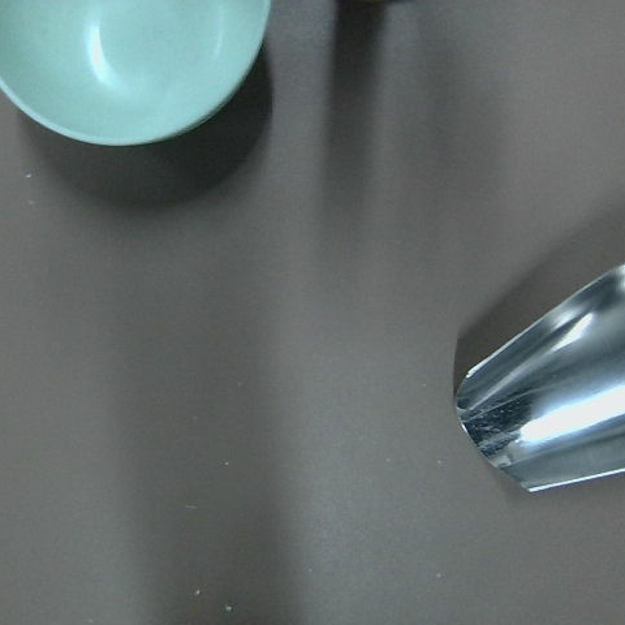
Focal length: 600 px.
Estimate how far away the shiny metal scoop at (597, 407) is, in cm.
30.5
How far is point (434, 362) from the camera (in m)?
0.318
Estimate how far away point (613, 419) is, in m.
0.297
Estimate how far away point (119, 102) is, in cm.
30.6
